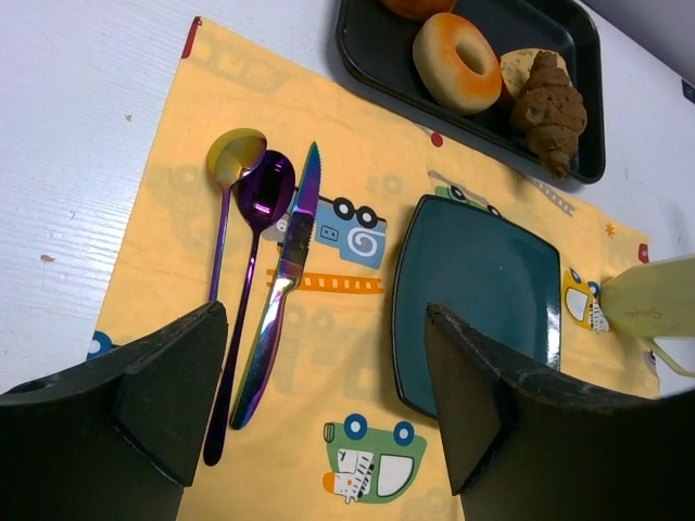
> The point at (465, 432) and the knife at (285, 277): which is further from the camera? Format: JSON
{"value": "knife at (285, 277)"}
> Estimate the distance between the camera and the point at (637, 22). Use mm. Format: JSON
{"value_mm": 613}
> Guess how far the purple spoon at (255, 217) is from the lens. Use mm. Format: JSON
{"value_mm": 297}
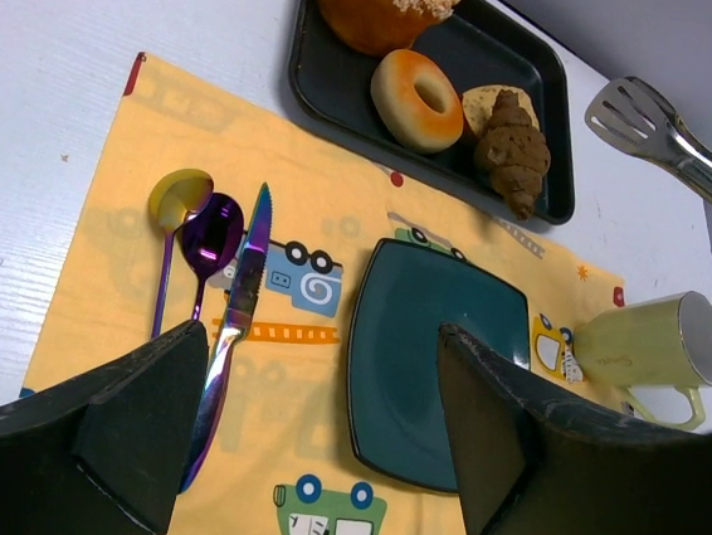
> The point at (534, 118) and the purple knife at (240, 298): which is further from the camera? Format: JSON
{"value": "point at (534, 118)"}
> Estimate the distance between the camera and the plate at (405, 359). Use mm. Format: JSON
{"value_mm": 377}
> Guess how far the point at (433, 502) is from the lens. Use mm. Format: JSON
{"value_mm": 373}
